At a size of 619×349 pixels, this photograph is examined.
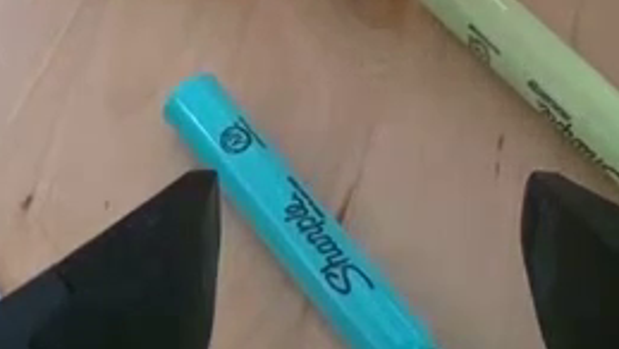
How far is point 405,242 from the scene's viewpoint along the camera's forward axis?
205 mm

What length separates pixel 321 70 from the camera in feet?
0.741

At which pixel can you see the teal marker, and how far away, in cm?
(342, 273), 18.7 cm

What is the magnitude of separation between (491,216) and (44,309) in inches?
6.04

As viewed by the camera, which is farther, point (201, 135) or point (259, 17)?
point (259, 17)

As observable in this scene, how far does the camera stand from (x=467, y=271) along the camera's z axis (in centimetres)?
20.1

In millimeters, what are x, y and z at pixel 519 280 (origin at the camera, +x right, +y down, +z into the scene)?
(52, 26, 198)

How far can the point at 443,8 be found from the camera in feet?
0.702

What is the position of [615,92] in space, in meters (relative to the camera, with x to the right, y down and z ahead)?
(0.077, -0.021, 0.195)

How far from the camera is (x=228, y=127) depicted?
0.673 feet

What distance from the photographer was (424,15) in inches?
8.91

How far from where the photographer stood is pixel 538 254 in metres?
0.101

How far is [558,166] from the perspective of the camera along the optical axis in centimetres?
20.6

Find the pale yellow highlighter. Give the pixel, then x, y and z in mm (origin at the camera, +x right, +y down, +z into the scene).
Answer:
[617,132], at (75, -11, 191)

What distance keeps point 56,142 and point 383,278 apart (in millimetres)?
108

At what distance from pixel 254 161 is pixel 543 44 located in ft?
0.266

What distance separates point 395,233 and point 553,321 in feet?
0.357
